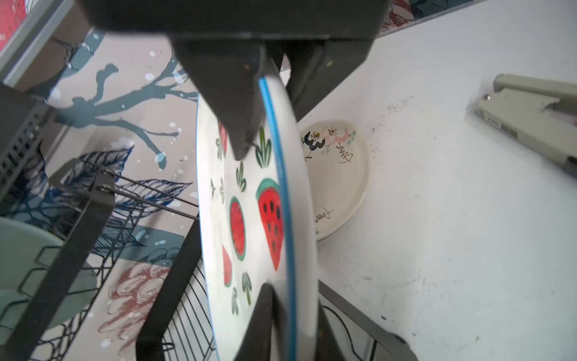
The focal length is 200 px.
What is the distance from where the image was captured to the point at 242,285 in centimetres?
13.0

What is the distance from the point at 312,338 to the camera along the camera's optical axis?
61mm

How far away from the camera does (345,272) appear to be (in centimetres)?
25.5

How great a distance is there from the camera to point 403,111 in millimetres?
289

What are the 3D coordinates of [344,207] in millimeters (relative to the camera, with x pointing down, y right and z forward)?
(40, 79, 280)

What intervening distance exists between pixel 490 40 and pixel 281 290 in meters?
0.365

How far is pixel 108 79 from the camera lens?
0.451m

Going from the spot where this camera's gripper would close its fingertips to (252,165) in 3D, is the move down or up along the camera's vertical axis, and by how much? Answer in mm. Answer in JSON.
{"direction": "up", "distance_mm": 56}

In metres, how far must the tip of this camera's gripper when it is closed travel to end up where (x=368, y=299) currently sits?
0.180

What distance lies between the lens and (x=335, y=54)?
0.059 metres

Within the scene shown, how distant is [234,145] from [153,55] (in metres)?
0.567

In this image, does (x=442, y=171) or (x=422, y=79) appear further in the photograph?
(x=422, y=79)

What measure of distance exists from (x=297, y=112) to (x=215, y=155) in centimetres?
11.0

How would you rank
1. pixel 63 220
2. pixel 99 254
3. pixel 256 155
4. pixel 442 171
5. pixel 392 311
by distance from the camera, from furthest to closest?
pixel 99 254
pixel 63 220
pixel 442 171
pixel 392 311
pixel 256 155

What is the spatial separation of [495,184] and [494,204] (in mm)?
20

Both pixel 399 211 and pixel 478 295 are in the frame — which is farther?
pixel 399 211

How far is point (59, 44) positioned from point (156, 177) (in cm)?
29.9

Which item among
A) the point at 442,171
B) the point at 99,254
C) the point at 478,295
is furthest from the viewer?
the point at 99,254

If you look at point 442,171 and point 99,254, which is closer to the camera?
point 442,171

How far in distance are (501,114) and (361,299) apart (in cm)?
22.7

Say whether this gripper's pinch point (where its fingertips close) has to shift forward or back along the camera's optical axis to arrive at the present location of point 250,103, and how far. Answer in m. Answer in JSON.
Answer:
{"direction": "back", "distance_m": 0.027}

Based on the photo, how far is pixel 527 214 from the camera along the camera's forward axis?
175mm

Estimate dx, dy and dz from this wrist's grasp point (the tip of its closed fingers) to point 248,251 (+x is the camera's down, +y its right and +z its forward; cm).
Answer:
(-1.0, -2.2, 2.3)

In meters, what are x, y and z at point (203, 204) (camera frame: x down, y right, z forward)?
(0.025, -0.079, 0.192)

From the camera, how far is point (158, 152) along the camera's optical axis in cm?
53.2

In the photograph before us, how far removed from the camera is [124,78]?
467 millimetres

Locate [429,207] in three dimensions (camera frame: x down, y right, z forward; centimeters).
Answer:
(3.2, 15.8, 22.4)
